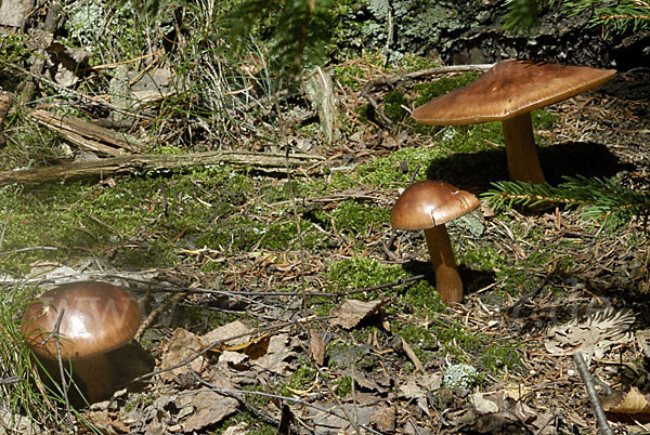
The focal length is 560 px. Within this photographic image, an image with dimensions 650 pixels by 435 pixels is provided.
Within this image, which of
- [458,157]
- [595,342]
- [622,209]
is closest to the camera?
[622,209]

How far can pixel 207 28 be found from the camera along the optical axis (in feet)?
14.3

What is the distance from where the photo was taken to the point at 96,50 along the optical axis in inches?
187

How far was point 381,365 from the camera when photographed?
2.66 metres

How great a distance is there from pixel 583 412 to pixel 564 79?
70.2 inches

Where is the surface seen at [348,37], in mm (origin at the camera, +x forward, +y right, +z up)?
(4934, 204, 1577)

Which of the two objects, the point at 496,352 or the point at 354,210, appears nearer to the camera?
the point at 496,352

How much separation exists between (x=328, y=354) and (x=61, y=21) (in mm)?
3926

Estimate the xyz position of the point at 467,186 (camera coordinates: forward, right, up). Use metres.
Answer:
(3.73, 0.94, 0.20)

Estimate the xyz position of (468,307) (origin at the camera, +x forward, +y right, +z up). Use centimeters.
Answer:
(298, 76, -48)

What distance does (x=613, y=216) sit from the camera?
2.22 m

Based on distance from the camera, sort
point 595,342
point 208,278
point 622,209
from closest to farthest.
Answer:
1. point 622,209
2. point 595,342
3. point 208,278

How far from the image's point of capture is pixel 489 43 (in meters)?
4.52

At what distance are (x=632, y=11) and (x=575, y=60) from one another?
1.83m

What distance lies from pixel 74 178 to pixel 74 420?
1946 millimetres

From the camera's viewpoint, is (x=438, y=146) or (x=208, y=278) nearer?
(x=208, y=278)

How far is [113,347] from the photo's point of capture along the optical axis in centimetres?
236

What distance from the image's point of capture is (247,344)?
2752mm

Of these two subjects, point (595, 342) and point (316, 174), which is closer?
point (595, 342)

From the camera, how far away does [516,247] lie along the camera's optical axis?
10.7 feet

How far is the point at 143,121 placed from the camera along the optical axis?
4.39 metres

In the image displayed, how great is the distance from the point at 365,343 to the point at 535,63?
192 centimetres

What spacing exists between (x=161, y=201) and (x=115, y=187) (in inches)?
14.8
